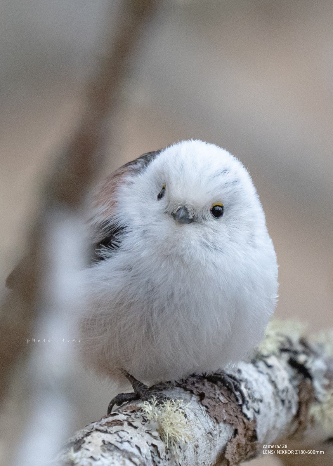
Which object lies further away from the lens, the pale lichen patch at pixel (x=169, y=422) or point (x=141, y=150)?
Options: the pale lichen patch at pixel (x=169, y=422) | point (x=141, y=150)
point (x=141, y=150)
In three-dimensional space, how far apart are the pale lichen patch at pixel (x=169, y=422) and point (x=82, y=261)?
Options: 2.6 centimeters | 4.7 centimeters | 1.4 centimeters
4.7 centimeters
Which one's further back, point (x=198, y=252) or point (x=287, y=347)?
Options: point (x=198, y=252) | point (x=287, y=347)
point (x=287, y=347)
Depth to the white fluffy bird at pixel (x=177, y=267), please.
Options: 7.9 centimeters | 3.8 centimeters | 16.6 centimeters | 34.7 centimeters
16.6 centimeters
Estimate depth: point (x=82, y=261).
Options: 34.6 centimeters | 17.2 centimeters
17.2 centimeters
Please compute the straight-line distance between point (x=287, y=347) and the white fluffy bird at pixel (x=177, y=267).
Options: 13.7 centimeters | 29.5 centimeters | 6.4 centimeters | 3.0 centimeters
6.4 centimeters
Now find how far point (x=198, y=252) is from point (x=141, y=150).
Options: 3.8 centimeters | 8.1 centimeters | 1.8 centimeters
3.8 centimeters
